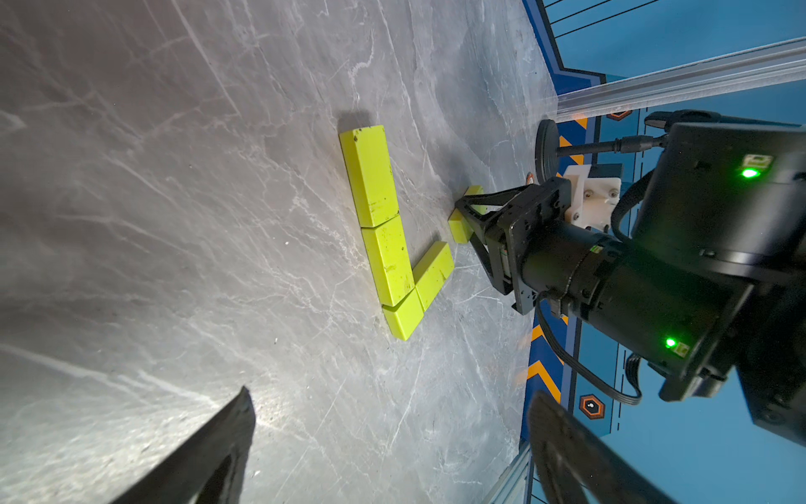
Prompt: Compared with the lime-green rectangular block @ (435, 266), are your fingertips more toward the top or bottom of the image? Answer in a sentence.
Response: The fingertips are closer to the bottom edge than the lime-green rectangular block @ (435, 266).

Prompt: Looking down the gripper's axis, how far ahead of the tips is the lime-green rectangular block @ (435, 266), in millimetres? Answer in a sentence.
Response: The forward distance from the fingertips along the gripper's axis to the lime-green rectangular block @ (435, 266) is 161 millimetres.

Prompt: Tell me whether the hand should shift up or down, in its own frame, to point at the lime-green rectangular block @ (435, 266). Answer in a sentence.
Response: In the end effector's frame, the vertical direction toward the lime-green rectangular block @ (435, 266) is down.

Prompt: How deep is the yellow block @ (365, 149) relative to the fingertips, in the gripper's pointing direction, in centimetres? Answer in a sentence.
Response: Along where the gripper points, the separation between its tips and the yellow block @ (365, 149) is 12.8 centimetres.

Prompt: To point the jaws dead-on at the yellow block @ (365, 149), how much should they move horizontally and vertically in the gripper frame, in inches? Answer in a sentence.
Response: To center the yellow block @ (365, 149) on the tool axis, the gripper moves 0.7 inches left and 2.3 inches up.

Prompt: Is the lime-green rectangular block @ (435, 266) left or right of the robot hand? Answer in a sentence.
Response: Relative to my fingers, the lime-green rectangular block @ (435, 266) is on my right.

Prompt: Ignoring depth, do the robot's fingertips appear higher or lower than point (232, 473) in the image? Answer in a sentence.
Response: In the image, the robot's fingertips appear higher than point (232, 473).

